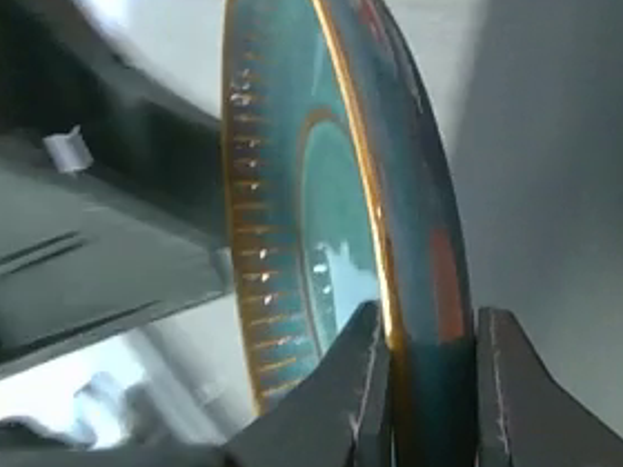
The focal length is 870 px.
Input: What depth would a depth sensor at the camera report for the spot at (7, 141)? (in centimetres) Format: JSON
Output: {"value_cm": 22.0}
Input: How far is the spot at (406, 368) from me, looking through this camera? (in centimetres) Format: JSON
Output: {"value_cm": 11.6}
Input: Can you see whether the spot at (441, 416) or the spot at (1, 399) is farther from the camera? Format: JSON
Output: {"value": "spot at (1, 399)"}
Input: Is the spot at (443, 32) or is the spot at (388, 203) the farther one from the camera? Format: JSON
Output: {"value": "spot at (443, 32)"}
